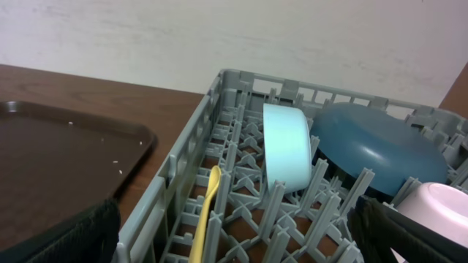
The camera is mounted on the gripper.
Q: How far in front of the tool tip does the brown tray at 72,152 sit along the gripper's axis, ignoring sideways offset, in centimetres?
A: 23.5 cm.
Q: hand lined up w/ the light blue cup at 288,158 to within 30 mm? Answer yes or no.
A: No.
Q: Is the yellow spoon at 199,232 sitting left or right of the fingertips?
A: Left.
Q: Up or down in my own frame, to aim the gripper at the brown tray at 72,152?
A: Down.
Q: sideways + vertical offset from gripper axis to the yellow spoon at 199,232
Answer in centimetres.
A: Left by 3.4 cm / down by 12.3 cm.
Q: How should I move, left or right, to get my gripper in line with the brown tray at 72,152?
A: Left.
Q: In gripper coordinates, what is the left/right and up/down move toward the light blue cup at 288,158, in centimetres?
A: Right by 5.9 cm / down by 5.9 cm.
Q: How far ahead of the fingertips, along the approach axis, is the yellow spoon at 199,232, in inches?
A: 4.1 in.
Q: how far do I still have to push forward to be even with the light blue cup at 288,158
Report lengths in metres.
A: 0.144 m.
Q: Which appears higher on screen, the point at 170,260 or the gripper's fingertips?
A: The gripper's fingertips.
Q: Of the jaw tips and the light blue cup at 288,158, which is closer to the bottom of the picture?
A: The jaw tips.
